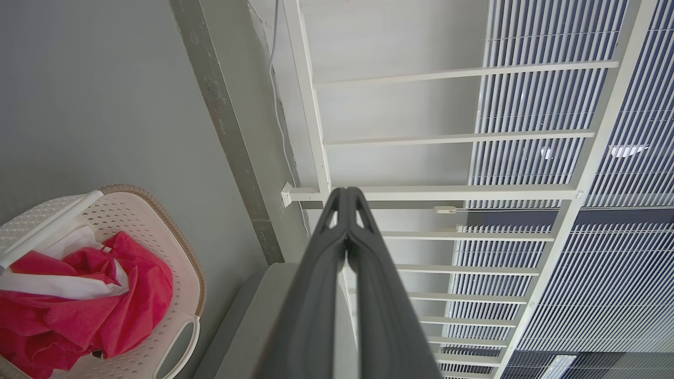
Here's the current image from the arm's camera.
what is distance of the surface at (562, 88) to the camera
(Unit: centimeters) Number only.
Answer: 74
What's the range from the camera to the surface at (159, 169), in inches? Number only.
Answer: 21
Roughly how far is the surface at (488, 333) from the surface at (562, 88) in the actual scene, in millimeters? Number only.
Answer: 1197
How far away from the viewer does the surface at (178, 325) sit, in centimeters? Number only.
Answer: 43
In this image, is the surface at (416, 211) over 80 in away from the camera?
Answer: no
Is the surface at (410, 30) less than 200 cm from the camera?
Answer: yes
